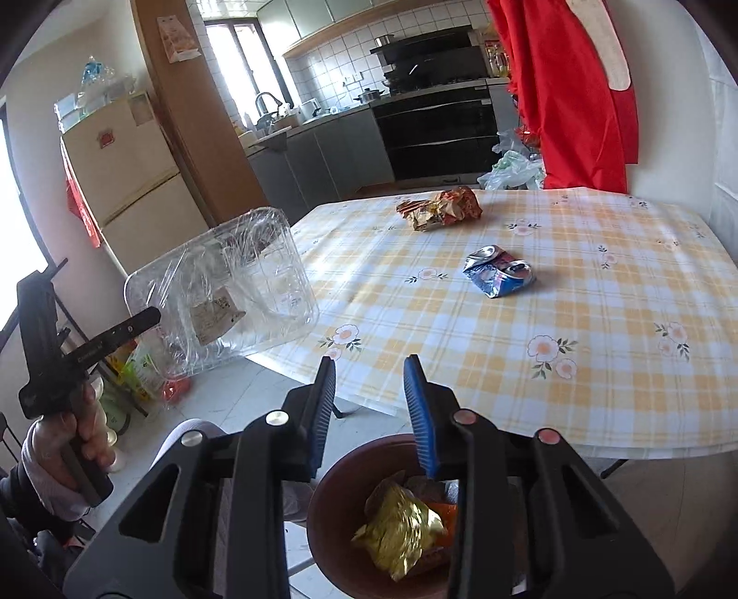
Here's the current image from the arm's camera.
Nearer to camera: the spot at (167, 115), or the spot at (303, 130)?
the spot at (167, 115)
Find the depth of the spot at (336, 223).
Roughly 0.759 meters.
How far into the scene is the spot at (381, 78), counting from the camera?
Roughly 2.077 meters from the viewpoint.
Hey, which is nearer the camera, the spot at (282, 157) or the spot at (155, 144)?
The spot at (155, 144) is closer to the camera.
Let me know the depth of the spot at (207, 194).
It's 1.125 meters away.
